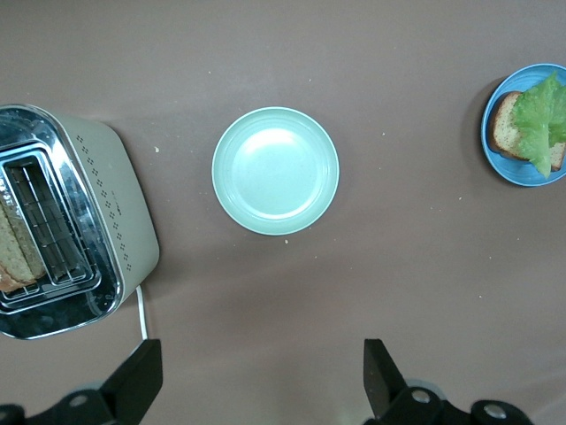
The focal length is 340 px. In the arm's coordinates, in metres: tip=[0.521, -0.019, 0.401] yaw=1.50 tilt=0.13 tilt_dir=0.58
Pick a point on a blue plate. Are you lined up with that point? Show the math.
Blue plate: pixel (276, 167)
Spot straight below the gripper: (260, 209)
Offset right in the picture ≈ 0.027 m
Offset up in the picture ≈ 0.065 m
Picture right, in the arm's axes = (cos(yaw), sin(yaw)) = (cos(1.50), sin(1.50)) = (0.071, 0.997)
Picture up, in the arm's axes = (-sin(yaw), cos(yaw)) = (-0.997, 0.071)
Move = offset right · picture right + offset up · picture up = 0.027 · (0.071, 0.997) + 0.065 · (-0.997, 0.071) = (-0.063, 0.032) m
New position = tip + move = (0.521, -0.019) + (-0.063, 0.032) = (0.458, 0.013) m
Length of the move = √((-0.063)² + 0.032²) = 0.071 m
Lined up (within 0.02 m)? 0.071 ≥ 0.02, so no
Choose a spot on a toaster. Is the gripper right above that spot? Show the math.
Toaster: pixel (72, 190)
Spot straight below the gripper: (260, 209)
Offset right in the picture ≈ -0.198 m
Offset up in the picture ≈ 0.055 m
Picture right, in the arm's axes = (cos(yaw), sin(yaw)) = (cos(1.50), sin(1.50)) = (0.071, 0.997)
Picture up, in the arm's axes = (-sin(yaw), cos(yaw)) = (-0.997, 0.071)
Move = offset right · picture right + offset up · picture up = -0.198 · (0.071, 0.997) + 0.055 · (-0.997, 0.071) = (-0.069, -0.194) m
New position = tip + move = (0.521, -0.019) + (-0.069, -0.194) = (0.452, -0.213) m
Length of the move = √((-0.069)² + (-0.194)²) = 0.206 m
Lined up (within 0.02 m)? 0.206 ≥ 0.02, so no
